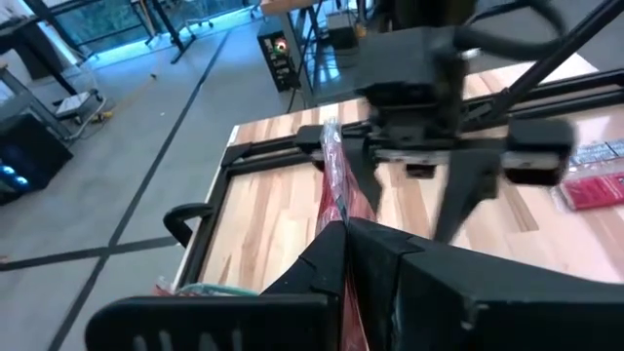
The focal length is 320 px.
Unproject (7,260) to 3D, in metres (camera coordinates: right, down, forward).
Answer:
(-1.933, 0.512, 1.967)

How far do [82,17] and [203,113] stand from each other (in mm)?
2435

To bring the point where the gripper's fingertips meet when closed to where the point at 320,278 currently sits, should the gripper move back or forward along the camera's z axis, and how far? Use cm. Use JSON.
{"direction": "back", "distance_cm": 4.4}

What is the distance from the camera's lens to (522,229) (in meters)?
0.404

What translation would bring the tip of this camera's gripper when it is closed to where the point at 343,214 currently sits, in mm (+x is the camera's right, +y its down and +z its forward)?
(0, -7, 0)

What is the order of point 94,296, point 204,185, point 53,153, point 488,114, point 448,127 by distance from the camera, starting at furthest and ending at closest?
1. point 53,153
2. point 204,185
3. point 94,296
4. point 488,114
5. point 448,127

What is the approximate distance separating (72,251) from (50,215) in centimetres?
60.3

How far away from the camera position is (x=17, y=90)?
8.777 ft

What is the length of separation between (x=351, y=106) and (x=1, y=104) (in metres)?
3.149

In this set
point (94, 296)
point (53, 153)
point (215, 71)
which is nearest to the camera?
point (94, 296)

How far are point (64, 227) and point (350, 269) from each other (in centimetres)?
258.4

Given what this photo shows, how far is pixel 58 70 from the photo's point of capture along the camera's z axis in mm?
3384

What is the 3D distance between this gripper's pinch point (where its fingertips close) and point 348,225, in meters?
0.011

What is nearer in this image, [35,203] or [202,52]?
[35,203]

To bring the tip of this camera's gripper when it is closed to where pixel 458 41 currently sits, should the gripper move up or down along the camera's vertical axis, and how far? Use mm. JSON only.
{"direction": "up", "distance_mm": 104}

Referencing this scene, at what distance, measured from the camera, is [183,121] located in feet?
8.986

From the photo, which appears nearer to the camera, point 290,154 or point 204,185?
point 290,154

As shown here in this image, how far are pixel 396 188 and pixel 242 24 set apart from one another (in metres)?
4.570

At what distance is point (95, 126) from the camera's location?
3.239 metres

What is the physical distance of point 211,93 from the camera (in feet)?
9.927

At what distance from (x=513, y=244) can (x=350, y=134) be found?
279mm

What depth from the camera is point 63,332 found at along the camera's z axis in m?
1.437

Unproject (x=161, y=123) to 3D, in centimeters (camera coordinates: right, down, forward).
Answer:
(-138.5, -50.6, 283.7)

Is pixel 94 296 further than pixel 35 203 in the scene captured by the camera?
No

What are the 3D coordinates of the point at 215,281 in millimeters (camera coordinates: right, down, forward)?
(-149, 154, 475)

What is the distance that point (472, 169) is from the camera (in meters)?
0.215

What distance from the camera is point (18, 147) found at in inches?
93.12
